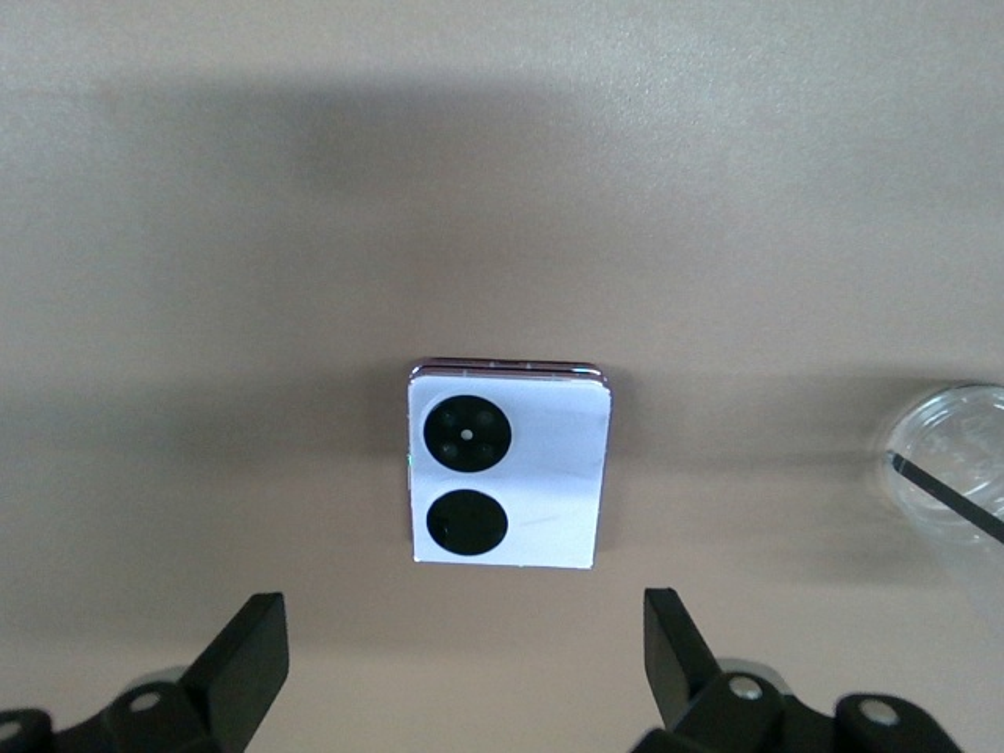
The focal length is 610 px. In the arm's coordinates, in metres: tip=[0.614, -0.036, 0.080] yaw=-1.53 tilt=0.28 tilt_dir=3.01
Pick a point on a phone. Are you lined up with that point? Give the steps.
Phone: at (507, 435)
Spot straight below the gripper: (484, 461)
Gap right in the image ≈ 0.008 m
Gap up in the image ≈ 0.011 m
Image right, in the arm's axes = (cos(yaw), sin(yaw)) = (cos(-1.53), sin(-1.53)) = (0.041, -0.999)
Image up, in the arm's axes = (-sin(yaw), cos(yaw)) = (0.999, 0.041)
Move = gap right × image right + gap up × image up = 0.008 × (0.041, -0.999) + 0.011 × (0.999, 0.041) = (0.011, -0.008) m
New position = tip + move = (0.614, -0.036) + (0.011, -0.008) = (0.625, -0.044) m
Length of the move = √(0.011² + (-0.008)²) = 0.014 m
Lined up (within 0.02 m)? 0.014 < 0.02, so yes
